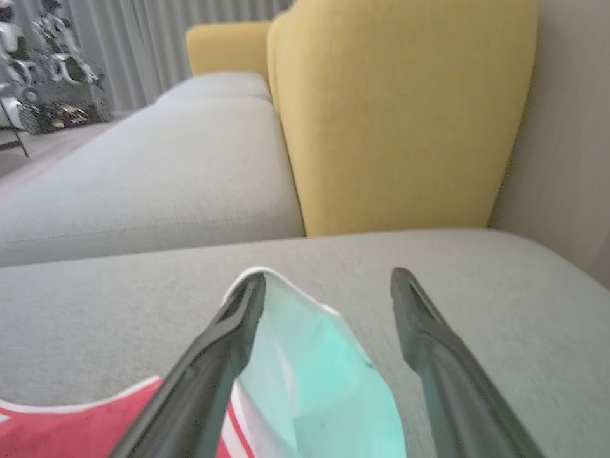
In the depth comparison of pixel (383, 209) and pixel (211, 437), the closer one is pixel (211, 437).
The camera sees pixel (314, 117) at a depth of 42 cm.
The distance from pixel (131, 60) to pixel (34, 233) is 339 cm.
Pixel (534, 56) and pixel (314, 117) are 29 cm apart.
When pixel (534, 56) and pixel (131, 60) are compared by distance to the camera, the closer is pixel (534, 56).
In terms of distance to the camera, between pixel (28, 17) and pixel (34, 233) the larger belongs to pixel (28, 17).
